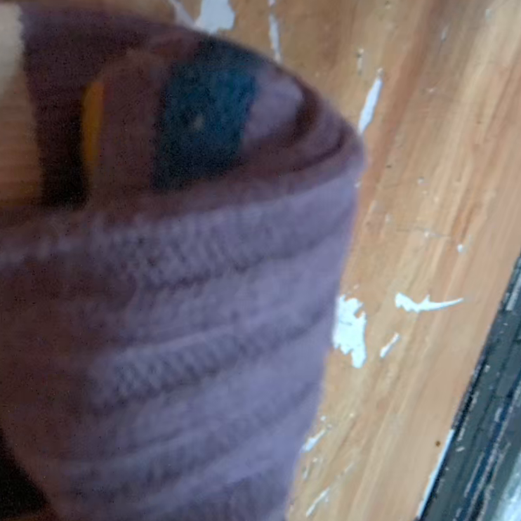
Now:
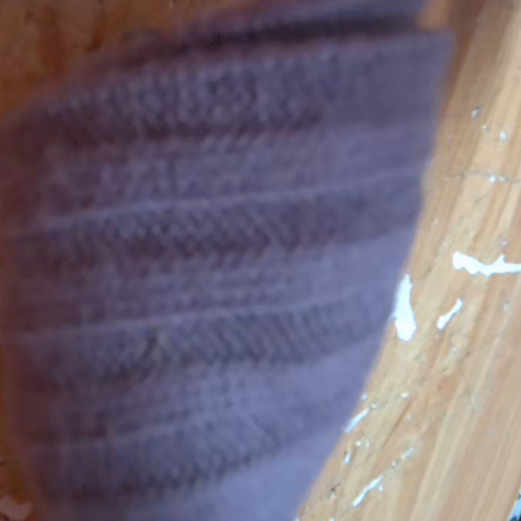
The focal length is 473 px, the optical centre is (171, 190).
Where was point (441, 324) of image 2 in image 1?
[382, 354]
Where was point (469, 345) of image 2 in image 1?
[400, 370]
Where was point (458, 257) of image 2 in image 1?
[399, 297]
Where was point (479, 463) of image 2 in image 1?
[397, 472]
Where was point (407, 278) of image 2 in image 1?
[363, 315]
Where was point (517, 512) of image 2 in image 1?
[419, 512]
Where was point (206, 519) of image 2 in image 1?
moved
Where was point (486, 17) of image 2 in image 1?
[433, 108]
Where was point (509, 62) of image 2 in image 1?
[445, 143]
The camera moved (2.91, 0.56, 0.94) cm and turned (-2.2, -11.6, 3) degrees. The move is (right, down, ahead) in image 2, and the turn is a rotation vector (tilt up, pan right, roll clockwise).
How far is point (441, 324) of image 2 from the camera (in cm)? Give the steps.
Same point in image 1: (382, 354)
Lens distortion: small, but non-square pixels can throw off triangulation
Depth: about 14.0 cm
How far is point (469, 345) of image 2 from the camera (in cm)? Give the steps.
Same point in image 1: (400, 370)
Lens distortion: small, but non-square pixels can throw off triangulation
Depth: about 14.8 cm
